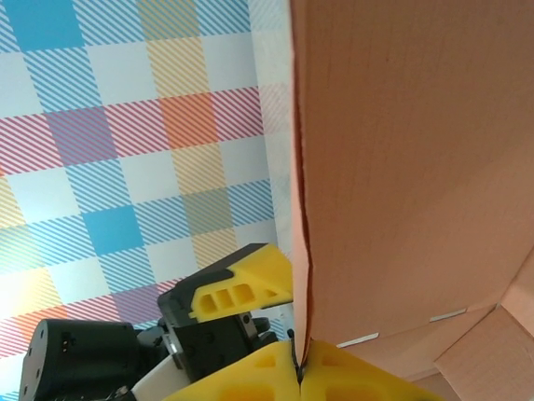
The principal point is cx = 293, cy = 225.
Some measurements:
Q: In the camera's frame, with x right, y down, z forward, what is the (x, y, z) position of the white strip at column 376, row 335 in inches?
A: (1.3, 1.8, 5.9)
